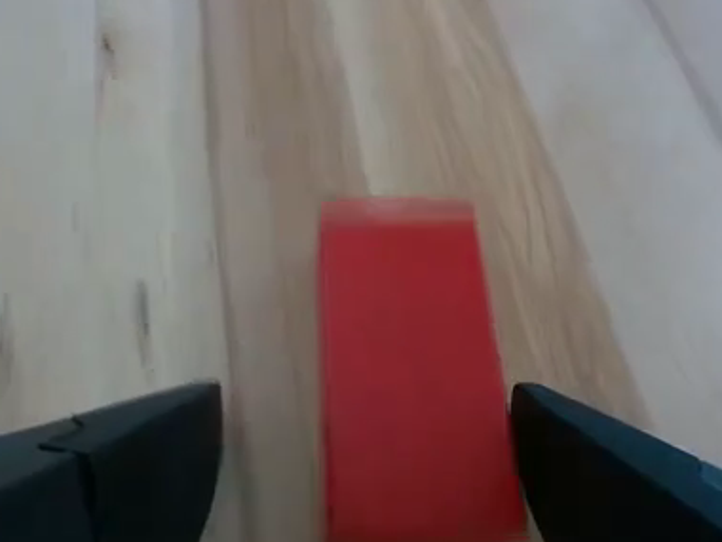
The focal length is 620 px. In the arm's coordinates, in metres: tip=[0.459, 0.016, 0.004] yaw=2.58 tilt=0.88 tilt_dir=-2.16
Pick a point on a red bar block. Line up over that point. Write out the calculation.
Red bar block: pixel (417, 445)
Going straight down, the gripper lands at: (369, 414)
Error right in the image: about 0.005 m
Error up in the image: about -0.008 m
Image right, in the arm's axes = (cos(yaw), sin(yaw)) = (cos(2.58), sin(2.58)) = (-0.846, 0.533)
Image up, in the arm's axes = (-sin(yaw), cos(yaw)) = (-0.533, -0.846)
Move = error right * image right + error up * image up = 0.005 * (-0.846, 0.533) + (-0.008) * (-0.533, -0.846) = (0.000, 0.009) m
Target = tip + move = (0.459, 0.016) + (0.000, 0.009) = (0.459, 0.025) m
Length of the move = sqrt(0.000^2 + 0.009^2) = 0.009 m
Lined up before moving (within 0.02 m)? 0.009 < 0.02, so yes
